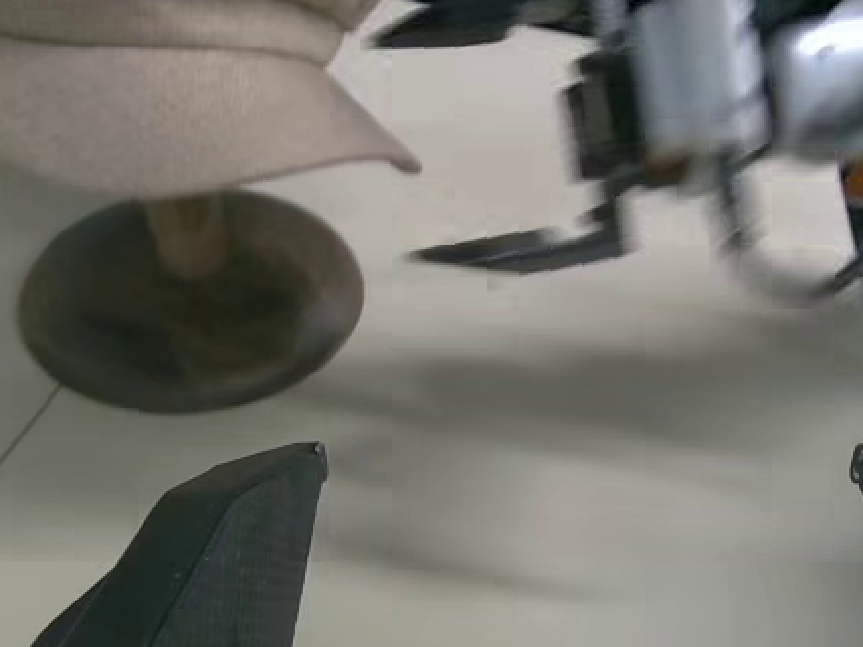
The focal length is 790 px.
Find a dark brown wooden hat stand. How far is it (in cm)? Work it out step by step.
Position in the image: (189, 303)
Edges: (16, 321), (363, 288)
Apparent span = sqrt((363 - 16)^2 + (321 - 288)^2) = 349 px
Real span ≈ 15.5 cm
Distance = focal length * real span / apparent span = 790 * 15.5 / 349 = 35.1 cm
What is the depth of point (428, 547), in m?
0.305
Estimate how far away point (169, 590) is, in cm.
6.4
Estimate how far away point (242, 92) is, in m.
0.248
